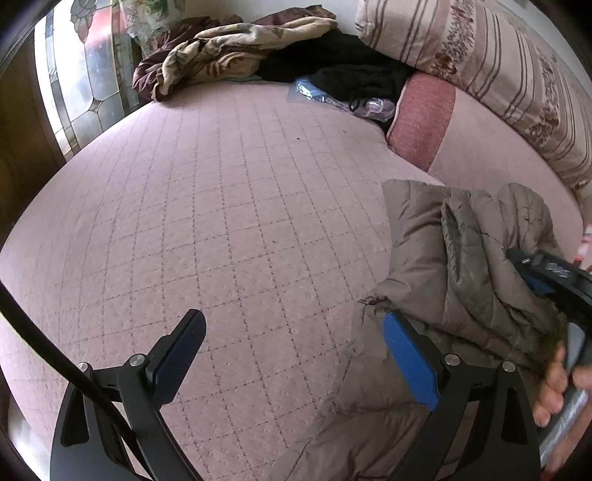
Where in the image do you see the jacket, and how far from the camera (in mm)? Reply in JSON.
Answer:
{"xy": [444, 259], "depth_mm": 187}

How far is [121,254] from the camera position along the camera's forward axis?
0.191 meters

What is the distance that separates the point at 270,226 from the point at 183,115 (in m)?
0.316

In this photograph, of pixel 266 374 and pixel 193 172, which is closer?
pixel 266 374

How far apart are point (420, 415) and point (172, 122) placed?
1.741 ft

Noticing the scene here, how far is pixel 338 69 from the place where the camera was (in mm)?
413

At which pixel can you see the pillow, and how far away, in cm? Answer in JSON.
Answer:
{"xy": [422, 118], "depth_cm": 37.2}

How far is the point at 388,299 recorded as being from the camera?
0.612ft

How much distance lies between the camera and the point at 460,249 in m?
0.184

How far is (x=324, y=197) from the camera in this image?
0.286 meters

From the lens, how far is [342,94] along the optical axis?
0.424m

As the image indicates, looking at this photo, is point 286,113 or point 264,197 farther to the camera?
point 286,113

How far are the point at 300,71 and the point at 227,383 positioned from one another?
625 mm

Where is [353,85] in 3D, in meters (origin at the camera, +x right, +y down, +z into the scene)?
(0.135, -0.377, 0.419)

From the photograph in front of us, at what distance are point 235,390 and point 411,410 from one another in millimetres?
137

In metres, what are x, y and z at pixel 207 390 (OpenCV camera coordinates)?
(-0.070, 0.114, 0.144)

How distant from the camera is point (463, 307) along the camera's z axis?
0.556ft

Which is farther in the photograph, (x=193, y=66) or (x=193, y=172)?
(x=193, y=66)

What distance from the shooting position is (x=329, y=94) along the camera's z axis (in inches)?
16.72

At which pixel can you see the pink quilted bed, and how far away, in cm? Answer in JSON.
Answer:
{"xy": [222, 207], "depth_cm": 24.7}
